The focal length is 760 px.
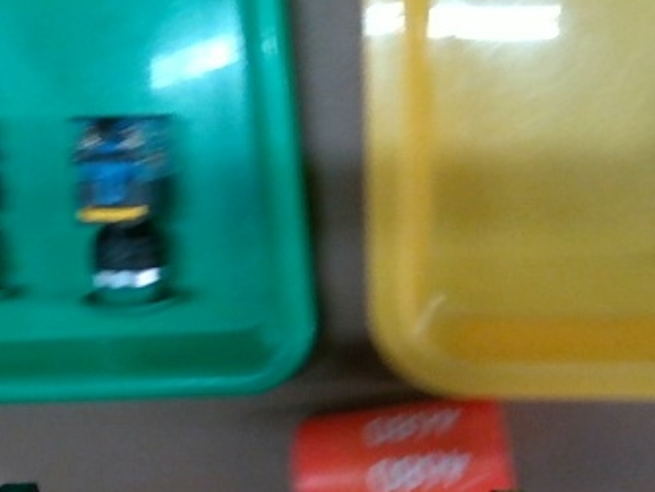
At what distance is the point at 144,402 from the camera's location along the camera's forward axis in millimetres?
336

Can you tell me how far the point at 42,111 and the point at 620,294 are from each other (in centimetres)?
24.8

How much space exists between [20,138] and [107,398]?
0.115m

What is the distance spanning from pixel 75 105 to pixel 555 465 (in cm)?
25.1

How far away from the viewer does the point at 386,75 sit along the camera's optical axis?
277mm

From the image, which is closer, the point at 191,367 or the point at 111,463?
the point at 191,367

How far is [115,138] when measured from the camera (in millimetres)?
282

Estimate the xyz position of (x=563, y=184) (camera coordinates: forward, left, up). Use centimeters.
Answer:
(29.9, -9.3, 2.4)

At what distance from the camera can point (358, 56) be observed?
11.75 inches

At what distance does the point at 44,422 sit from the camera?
34.2 cm

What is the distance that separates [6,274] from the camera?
1.085ft

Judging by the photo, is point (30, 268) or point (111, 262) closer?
point (111, 262)

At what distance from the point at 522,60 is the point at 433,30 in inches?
1.41

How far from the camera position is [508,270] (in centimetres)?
30.8

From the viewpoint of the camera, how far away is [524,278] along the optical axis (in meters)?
0.307

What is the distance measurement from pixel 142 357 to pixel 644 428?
210 millimetres

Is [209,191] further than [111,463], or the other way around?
[111,463]

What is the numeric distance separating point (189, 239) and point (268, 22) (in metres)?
0.096

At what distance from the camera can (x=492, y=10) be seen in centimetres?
28.9

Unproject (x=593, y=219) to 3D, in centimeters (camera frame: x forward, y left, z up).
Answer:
(30.0, -10.5, 1.1)

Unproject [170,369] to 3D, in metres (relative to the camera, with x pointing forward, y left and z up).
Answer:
(0.314, 0.065, -0.050)
